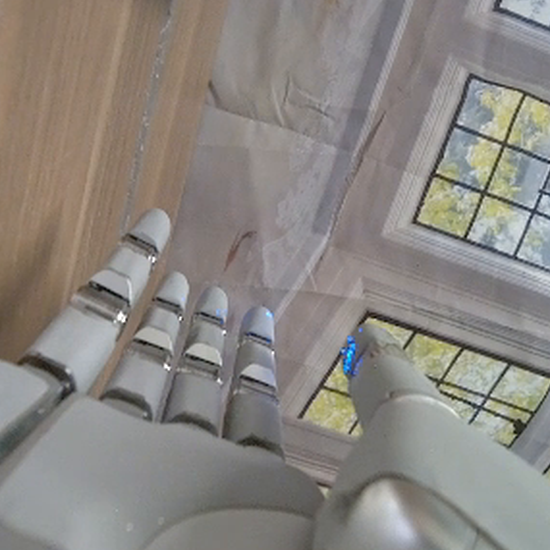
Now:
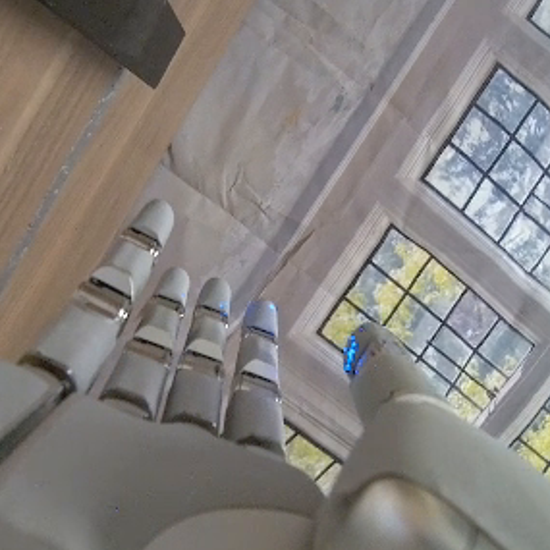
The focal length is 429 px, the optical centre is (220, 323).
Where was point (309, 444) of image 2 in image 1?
[431, 340]
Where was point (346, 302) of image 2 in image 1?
[437, 178]
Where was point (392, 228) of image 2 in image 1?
[472, 78]
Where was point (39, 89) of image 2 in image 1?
[120, 24]
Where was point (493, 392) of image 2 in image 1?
out of view
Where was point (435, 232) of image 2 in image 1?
[523, 64]
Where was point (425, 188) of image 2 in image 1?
[502, 17]
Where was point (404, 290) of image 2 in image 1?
[500, 143]
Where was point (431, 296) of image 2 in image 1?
[533, 139]
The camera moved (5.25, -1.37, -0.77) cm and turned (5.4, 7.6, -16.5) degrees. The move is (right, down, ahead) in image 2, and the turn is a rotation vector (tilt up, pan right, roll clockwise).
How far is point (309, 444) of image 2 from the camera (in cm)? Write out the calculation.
Same point in image 1: (431, 340)
Lens distortion: small, but non-square pixels can throw off triangulation
Depth by eye ≈ 59.3 cm
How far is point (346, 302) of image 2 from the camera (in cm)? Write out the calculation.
Same point in image 1: (437, 178)
Lens distortion: small, but non-square pixels can throw off triangulation
Depth by eye ≈ 56.9 cm
